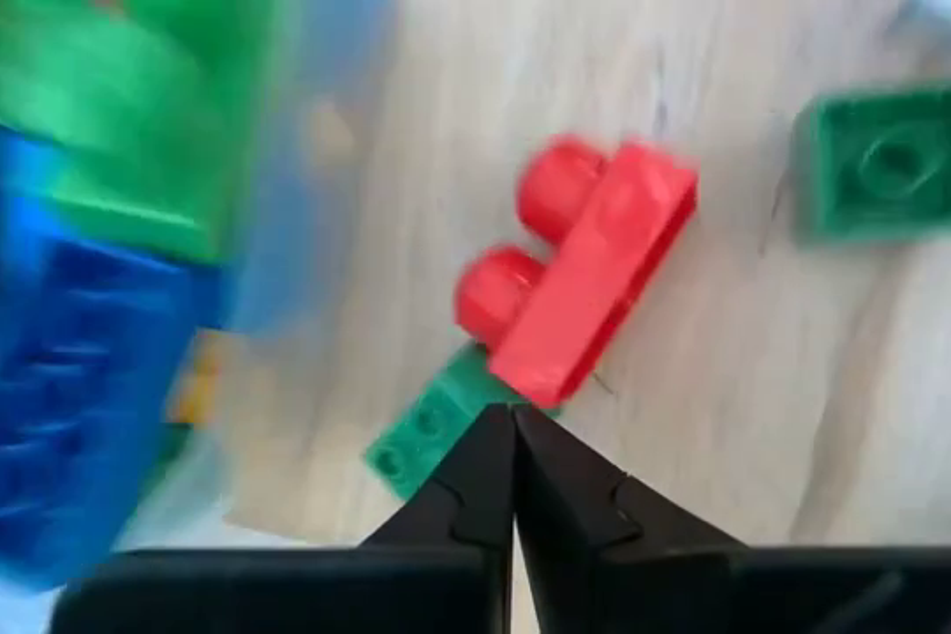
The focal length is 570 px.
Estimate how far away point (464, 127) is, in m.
0.164
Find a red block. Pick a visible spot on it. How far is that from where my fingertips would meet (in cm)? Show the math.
Where the fingertips would meet: at (505, 422), depth ≈ 11.0 cm
Red block: at (606, 208), depth ≈ 12.9 cm
Forward = object depth - fingertip depth = 12.9 - 11.0 = 1.9 cm
Right of the fingertips ≈ 2.5 cm
Down from the fingertips ≈ -4.5 cm
Total distance = √(forward² + right² + down²) = √(1.9² + 2.5² + (-4.5)²) = 5.5 cm
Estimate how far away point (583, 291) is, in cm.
13.2
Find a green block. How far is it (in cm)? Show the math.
Position in the image: (895, 159)
Edge pixels: (893, 92), (901, 236)
Apparent size = √((901 - 893)² + (236 - 92)²) = 144 px
True size ≈ 3.1 cm
Depth = focal length × true size / apparent size = 570 × 3.1 / 144 = 12.3 cm
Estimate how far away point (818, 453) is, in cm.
14.1
